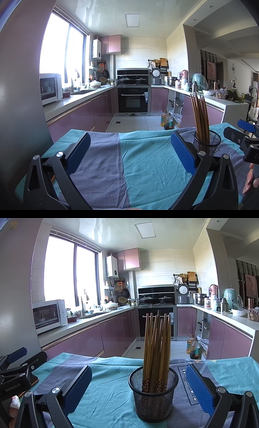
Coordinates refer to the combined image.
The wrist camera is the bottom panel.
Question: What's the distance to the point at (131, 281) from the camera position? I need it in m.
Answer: 2.82 meters

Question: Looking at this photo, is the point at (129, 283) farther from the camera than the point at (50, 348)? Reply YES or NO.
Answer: YES

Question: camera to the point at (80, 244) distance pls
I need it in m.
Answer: 1.62 meters

